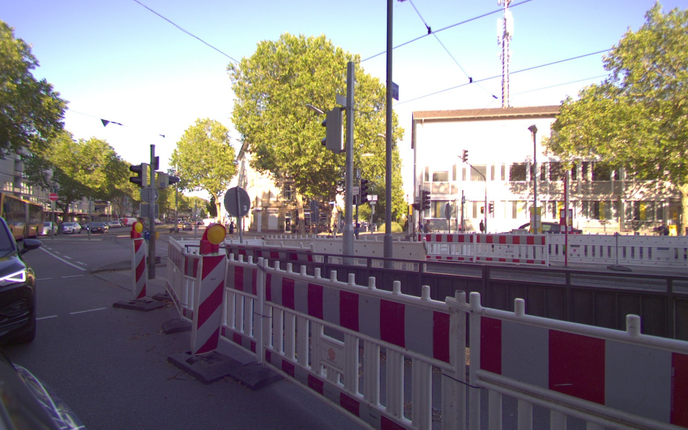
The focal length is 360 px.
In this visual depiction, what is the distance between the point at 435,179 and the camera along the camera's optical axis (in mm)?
43042

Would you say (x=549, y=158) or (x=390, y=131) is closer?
(x=390, y=131)

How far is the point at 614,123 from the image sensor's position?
2527 cm

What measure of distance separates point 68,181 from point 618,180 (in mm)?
76376

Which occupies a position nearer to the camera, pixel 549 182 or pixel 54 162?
pixel 549 182

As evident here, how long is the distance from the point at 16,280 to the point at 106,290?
4.25m

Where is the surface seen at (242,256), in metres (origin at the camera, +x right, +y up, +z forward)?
(-1.07, -0.42, 3.81)

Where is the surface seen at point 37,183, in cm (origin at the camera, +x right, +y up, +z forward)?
(-5123, 512, 5969)

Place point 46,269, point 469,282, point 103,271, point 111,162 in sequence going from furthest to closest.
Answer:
1. point 111,162
2. point 46,269
3. point 103,271
4. point 469,282

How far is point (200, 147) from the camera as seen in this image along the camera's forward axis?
57.6m

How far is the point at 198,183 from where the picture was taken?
202 ft

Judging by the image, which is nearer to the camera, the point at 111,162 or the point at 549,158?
the point at 549,158

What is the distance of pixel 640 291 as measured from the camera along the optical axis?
8.41 meters

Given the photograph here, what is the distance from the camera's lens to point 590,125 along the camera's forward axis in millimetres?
27205

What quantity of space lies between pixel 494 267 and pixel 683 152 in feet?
111

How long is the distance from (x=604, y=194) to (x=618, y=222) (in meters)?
2.96

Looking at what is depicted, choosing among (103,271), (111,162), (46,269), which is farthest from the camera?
(111,162)

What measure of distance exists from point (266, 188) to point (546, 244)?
4627 centimetres

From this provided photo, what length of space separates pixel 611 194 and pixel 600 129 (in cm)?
1207

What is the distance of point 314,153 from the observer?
34.1 m

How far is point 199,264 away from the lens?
4.59 m

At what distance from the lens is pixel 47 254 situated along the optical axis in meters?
16.4

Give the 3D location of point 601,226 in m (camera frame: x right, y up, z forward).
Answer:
(24.74, -1.09, 35.59)
